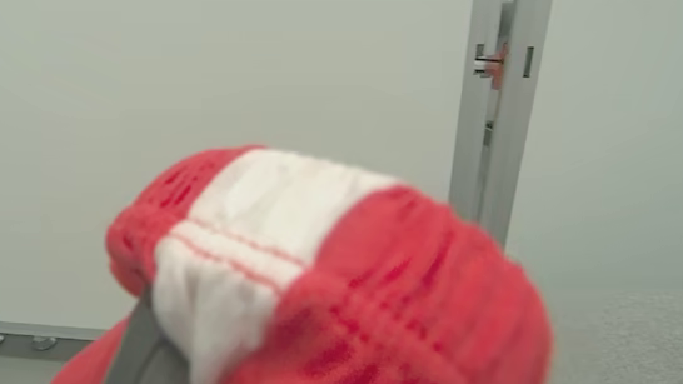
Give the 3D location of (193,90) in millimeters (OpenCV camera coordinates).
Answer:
(-177, -122, 723)

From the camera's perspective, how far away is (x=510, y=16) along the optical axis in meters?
0.721

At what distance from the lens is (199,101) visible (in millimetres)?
729

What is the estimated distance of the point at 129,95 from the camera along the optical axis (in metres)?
0.720

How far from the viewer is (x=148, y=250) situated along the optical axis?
8.3 cm

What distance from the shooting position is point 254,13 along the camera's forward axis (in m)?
0.694

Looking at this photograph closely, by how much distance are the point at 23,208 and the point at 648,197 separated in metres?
0.774

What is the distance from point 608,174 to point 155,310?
779 millimetres

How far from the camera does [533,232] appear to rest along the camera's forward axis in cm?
81.1

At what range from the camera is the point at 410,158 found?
0.770 metres

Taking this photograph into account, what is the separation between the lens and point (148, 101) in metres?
0.725

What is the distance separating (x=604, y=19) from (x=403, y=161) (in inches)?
10.16

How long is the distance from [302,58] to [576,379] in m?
0.434

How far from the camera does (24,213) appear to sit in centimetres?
77.0

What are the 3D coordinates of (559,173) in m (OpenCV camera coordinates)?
(0.246, -0.022, 0.784)

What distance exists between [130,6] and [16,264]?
1.326ft

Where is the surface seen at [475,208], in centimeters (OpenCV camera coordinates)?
(15.6, 2.0, 79.9)
